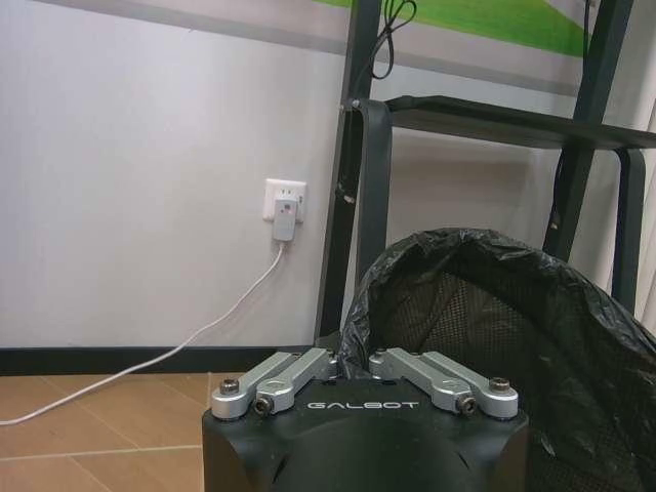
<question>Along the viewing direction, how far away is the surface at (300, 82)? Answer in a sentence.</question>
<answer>The distance from the camera to the surface at (300, 82) is 79.2 cm.</answer>
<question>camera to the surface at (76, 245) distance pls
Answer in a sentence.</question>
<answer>In this image, the depth of the surface at (76, 245) is roughly 77.0 cm.</answer>
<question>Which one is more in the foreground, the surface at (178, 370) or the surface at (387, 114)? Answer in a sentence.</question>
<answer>Measured from the camera, the closer of the surface at (178, 370) and the surface at (387, 114) is the surface at (387, 114).</answer>
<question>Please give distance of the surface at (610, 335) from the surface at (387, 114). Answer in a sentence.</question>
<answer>The Euclidean distance from the surface at (610, 335) to the surface at (387, 114) measures 44.2 cm.</answer>
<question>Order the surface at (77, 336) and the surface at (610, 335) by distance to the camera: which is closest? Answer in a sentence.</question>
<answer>Of the surface at (610, 335) and the surface at (77, 336), the one nearer the lens is the surface at (610, 335).</answer>
